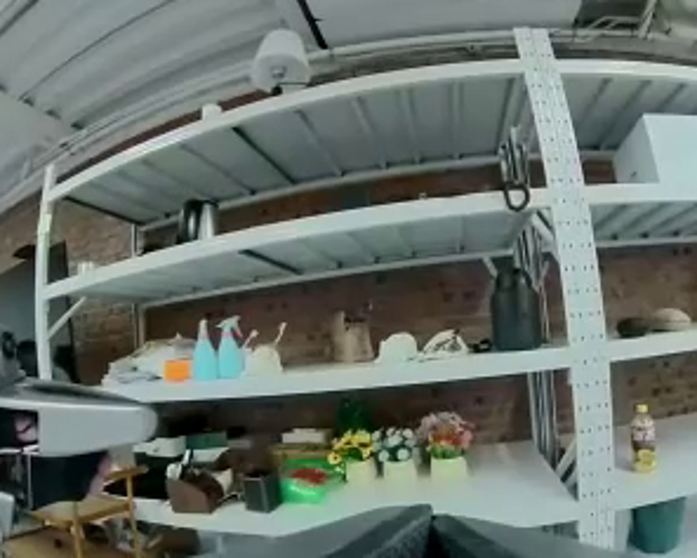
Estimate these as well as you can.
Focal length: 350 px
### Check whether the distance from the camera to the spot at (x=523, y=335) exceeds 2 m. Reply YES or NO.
NO

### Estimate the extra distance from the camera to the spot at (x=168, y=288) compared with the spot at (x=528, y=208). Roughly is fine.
Approx. 0.8 m

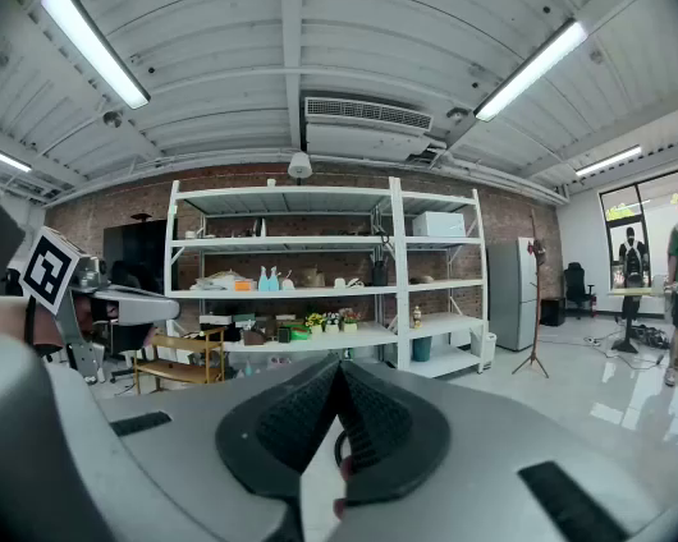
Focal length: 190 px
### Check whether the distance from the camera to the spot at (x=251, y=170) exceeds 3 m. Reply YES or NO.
NO

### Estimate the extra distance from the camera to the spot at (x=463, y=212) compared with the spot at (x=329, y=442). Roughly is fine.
Approx. 1.3 m

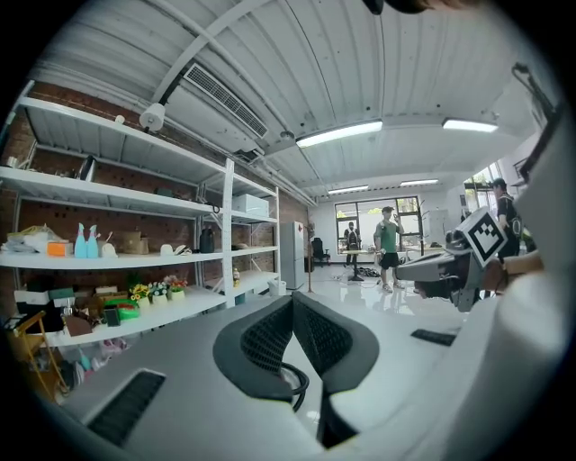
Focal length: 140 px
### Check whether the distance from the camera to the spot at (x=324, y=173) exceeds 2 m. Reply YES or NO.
YES

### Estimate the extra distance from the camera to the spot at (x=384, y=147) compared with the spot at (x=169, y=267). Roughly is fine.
Approx. 1.1 m

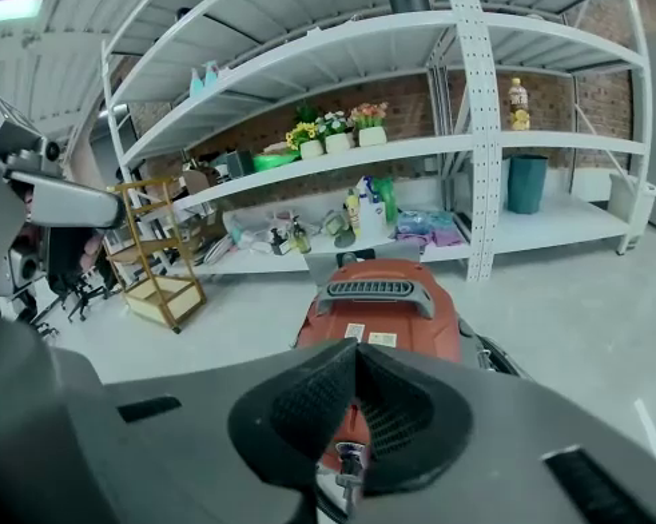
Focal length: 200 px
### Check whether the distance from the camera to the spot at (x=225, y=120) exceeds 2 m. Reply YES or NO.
NO

